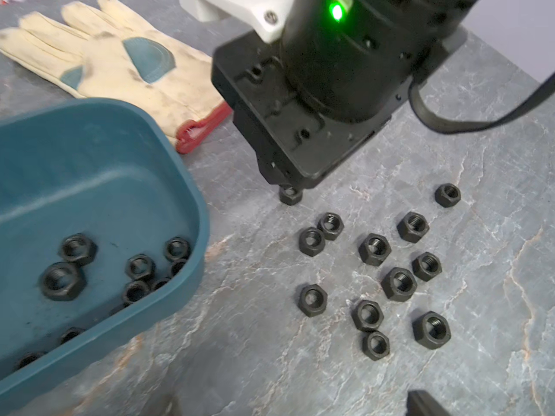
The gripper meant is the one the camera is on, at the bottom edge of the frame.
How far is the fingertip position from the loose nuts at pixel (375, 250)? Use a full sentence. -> Right now, the loose nuts at pixel (375, 250) is 7.4 in from the gripper tips.
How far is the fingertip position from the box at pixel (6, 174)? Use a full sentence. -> Right now, the box at pixel (6, 174) is 10.2 in from the gripper tips.
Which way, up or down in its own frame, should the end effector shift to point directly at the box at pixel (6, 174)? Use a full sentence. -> In the tool frame, the vertical direction toward the box at pixel (6, 174) is up.
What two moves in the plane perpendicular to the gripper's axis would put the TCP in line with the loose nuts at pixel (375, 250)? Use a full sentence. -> Aligning the claw with the loose nuts at pixel (375, 250) in the gripper's own frame takes 3.1 in right and 1.5 in down.
